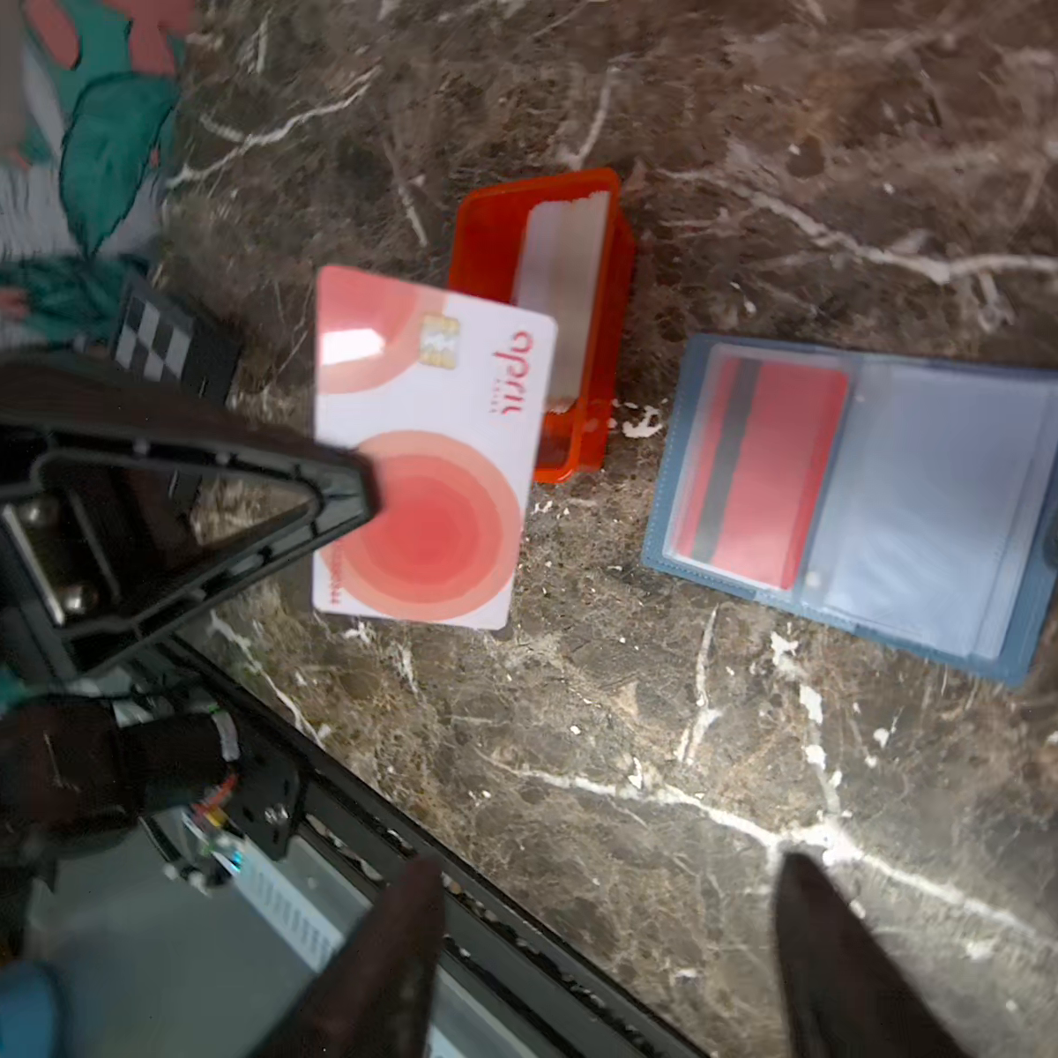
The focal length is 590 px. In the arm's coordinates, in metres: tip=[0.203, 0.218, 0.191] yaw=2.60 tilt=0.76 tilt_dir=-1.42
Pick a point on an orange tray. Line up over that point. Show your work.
Orange tray: at (480, 238)
Spot straight below the gripper: (820, 711)
Error right in the image ~ -0.155 m
Error up in the image ~ 0.222 m
Image right, in the arm's axes = (cos(yaw), sin(yaw)) = (cos(2.60), sin(2.60)) = (-0.857, 0.516)
Image up, in the arm's axes = (-sin(yaw), cos(yaw)) = (-0.516, -0.857)
Move = error right * image right + error up * image up = -0.155 * (-0.857, 0.516) + 0.222 * (-0.516, -0.857) = (0.018, -0.270) m
Goal = tip + move = (0.203, 0.218) + (0.018, -0.270) = (0.221, -0.052) m
Distance to move = sqrt(0.018**2 + (-0.270)**2) = 0.271 m
Lined up before the move (within 0.02 m)? 0.271 >= 0.02, so no
